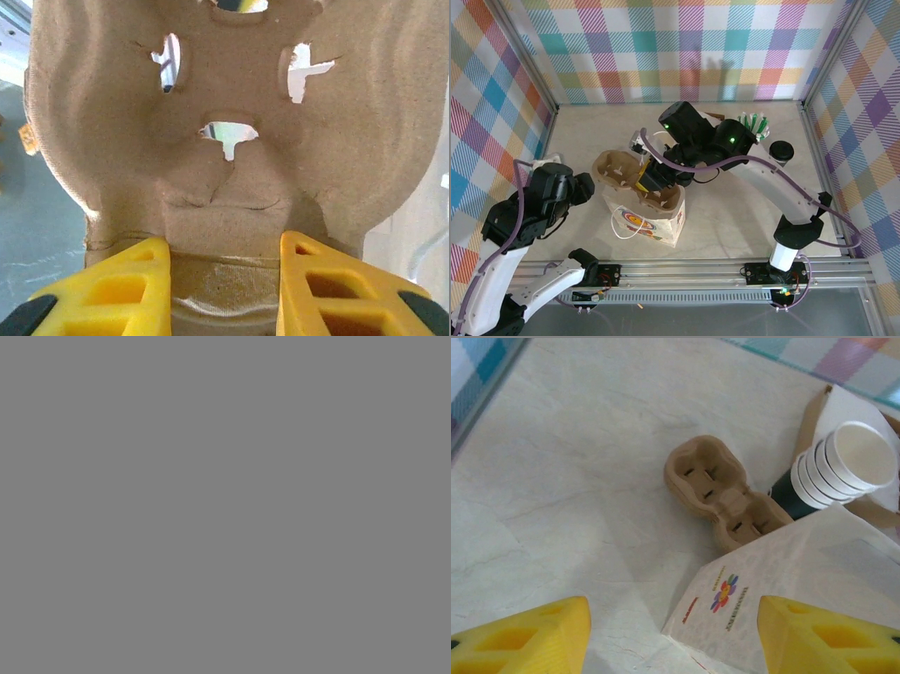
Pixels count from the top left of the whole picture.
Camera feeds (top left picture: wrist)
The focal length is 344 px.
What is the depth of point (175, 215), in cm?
9.1
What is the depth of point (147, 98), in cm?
11.5
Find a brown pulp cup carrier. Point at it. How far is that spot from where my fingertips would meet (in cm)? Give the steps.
Where the fingertips would meet: at (224, 257), depth ≈ 9.3 cm
Brown pulp cup carrier: at (240, 48), depth ≈ 13.1 cm
Ahead = object depth - fingertip depth = 13.1 - 9.3 = 3.8 cm
Right of the fingertips ≈ 0.7 cm
Down from the fingertips ≈ -6.5 cm
Straight-line distance = √(ahead² + right² + down²) = √(3.8² + 0.7² + (-6.5)²) = 7.6 cm
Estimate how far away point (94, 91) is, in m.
0.093
